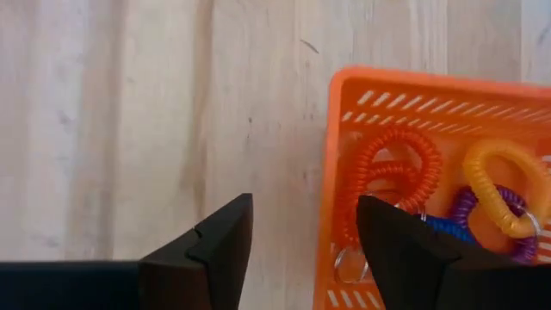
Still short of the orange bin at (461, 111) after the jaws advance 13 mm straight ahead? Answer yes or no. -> Yes
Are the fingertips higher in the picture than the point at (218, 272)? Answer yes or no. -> Yes
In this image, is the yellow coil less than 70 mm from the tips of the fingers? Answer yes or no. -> No
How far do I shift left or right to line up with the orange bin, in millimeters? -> Right: 74 mm
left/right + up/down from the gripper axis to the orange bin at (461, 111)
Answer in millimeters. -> Right: 74 mm, then up: 31 mm
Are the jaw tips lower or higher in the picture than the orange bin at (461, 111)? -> Lower
